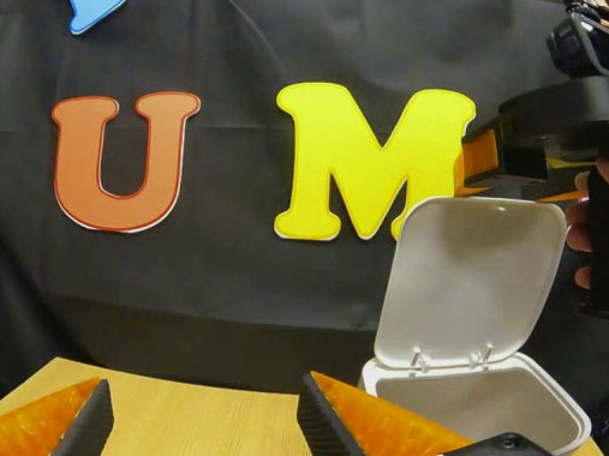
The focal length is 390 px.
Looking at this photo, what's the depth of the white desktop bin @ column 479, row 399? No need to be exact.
about 35 centimeters

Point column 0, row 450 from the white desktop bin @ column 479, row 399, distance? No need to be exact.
about 42 centimeters

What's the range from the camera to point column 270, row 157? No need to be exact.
about 60 centimeters

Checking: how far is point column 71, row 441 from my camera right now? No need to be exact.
about 8 centimeters

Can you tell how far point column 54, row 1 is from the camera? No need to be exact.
about 53 centimeters

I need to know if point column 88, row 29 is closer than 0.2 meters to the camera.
nope

